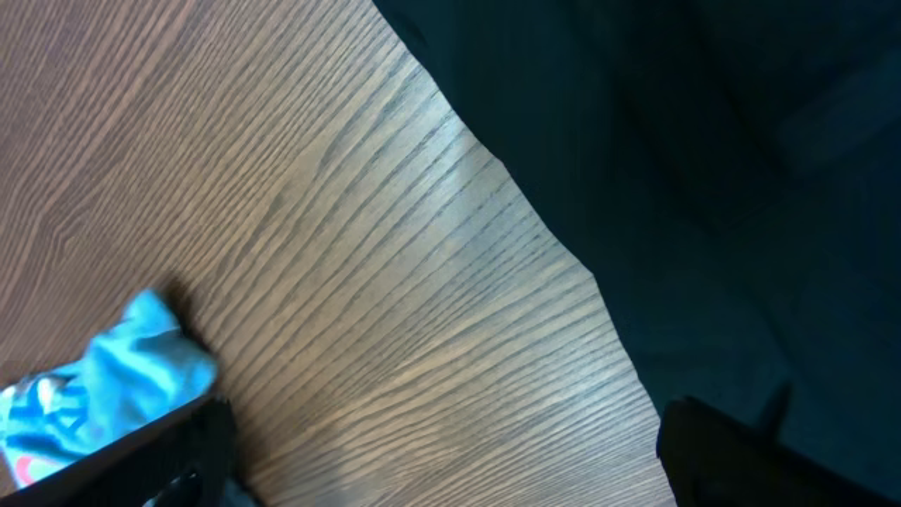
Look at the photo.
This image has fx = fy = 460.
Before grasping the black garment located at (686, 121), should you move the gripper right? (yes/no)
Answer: Yes
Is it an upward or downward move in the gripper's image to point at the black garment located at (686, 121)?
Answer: up
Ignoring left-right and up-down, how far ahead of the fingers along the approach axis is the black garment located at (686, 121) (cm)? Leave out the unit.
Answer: 10.3
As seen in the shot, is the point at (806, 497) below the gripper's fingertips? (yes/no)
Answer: Yes
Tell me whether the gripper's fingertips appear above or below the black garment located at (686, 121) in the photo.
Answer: Below
